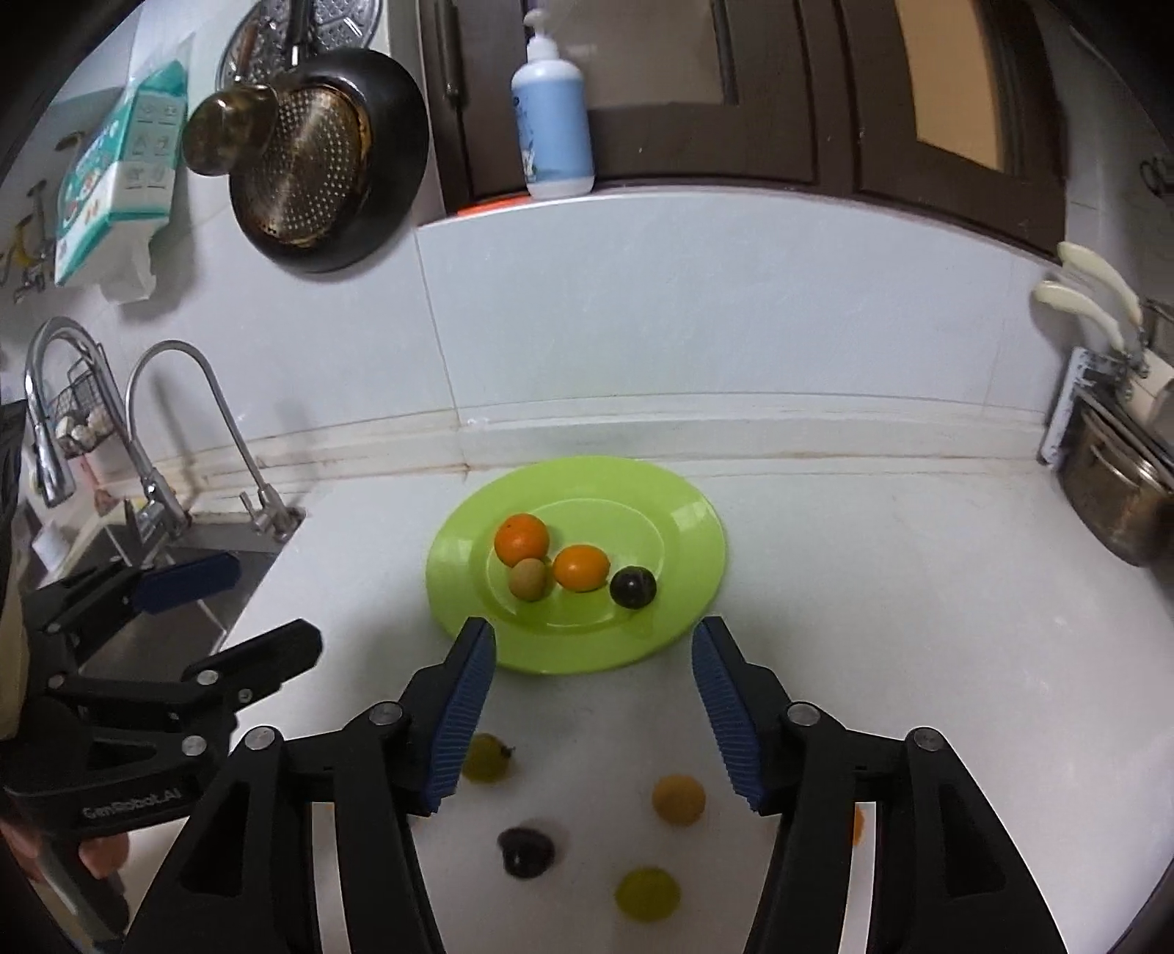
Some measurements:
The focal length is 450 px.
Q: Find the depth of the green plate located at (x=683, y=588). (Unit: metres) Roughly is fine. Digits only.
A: 0.29
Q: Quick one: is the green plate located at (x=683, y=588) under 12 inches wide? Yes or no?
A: Yes.
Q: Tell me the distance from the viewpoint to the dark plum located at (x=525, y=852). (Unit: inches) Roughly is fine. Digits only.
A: 6
